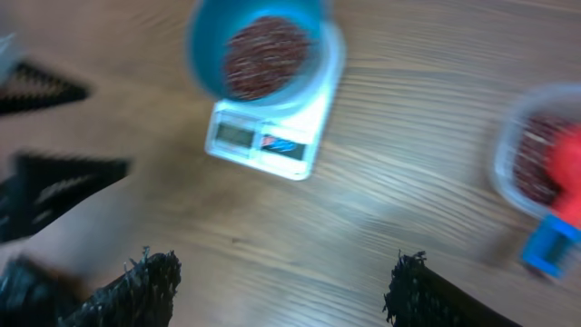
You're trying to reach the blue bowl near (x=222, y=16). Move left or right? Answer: Left.
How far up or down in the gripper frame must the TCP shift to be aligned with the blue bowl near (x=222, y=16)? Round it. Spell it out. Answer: Up: eight centimetres.
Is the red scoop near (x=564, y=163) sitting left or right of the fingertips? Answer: Right.
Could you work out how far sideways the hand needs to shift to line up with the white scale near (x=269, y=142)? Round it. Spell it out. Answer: Left: three centimetres.
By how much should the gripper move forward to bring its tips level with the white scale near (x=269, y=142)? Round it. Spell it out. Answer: Twenty-nine centimetres.
